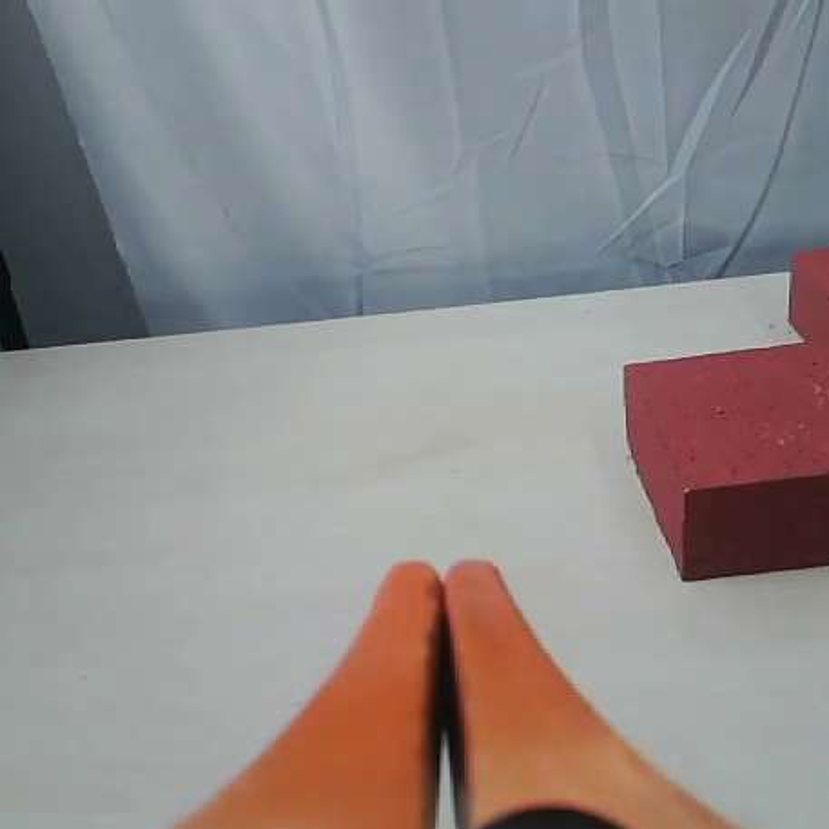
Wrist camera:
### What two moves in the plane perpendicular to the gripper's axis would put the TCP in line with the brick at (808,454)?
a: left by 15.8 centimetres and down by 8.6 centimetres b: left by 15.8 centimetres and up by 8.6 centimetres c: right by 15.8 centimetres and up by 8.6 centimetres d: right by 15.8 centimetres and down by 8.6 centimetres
d

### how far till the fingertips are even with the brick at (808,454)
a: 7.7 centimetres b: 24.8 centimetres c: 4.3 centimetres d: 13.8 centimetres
b

